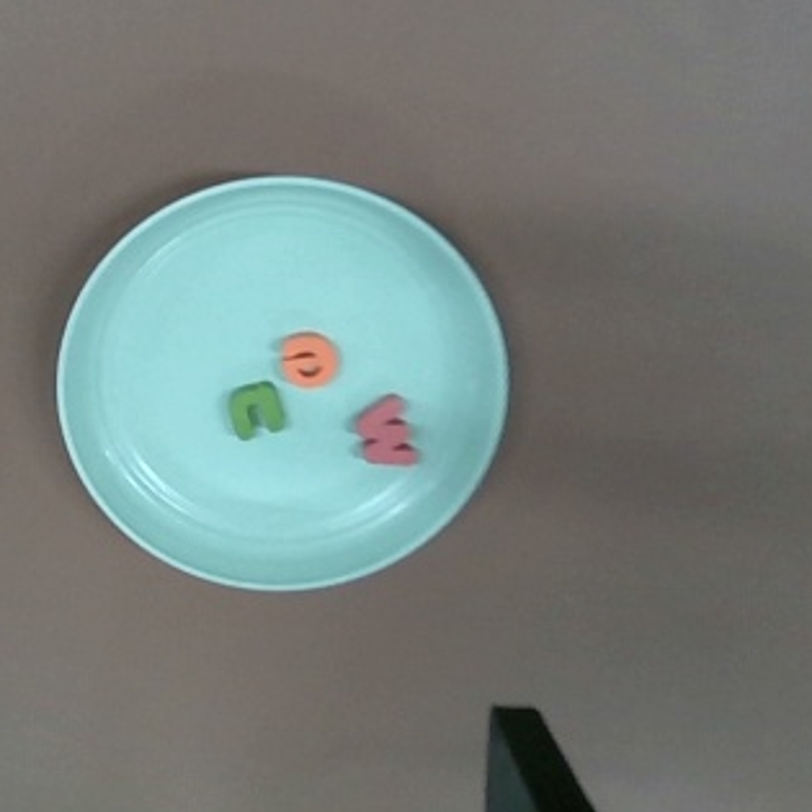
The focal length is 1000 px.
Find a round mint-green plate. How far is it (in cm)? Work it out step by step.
Position in the image: (186, 315)
Endpoints: (58, 384), (506, 384)
Size in pixels = 506 − 58 = 448 px
True size ≈ 19.9 cm
Depth = focal length × true size / size in pixels = 1000 × 19.9 / 448 = 44.4 cm
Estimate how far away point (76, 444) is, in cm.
45.5
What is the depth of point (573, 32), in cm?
41.1
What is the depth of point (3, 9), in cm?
40.8
